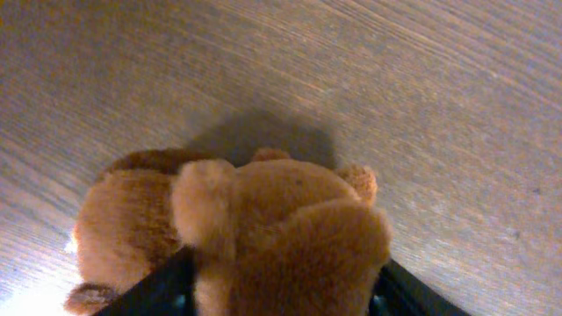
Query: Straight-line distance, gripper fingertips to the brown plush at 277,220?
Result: about 2.3 centimetres
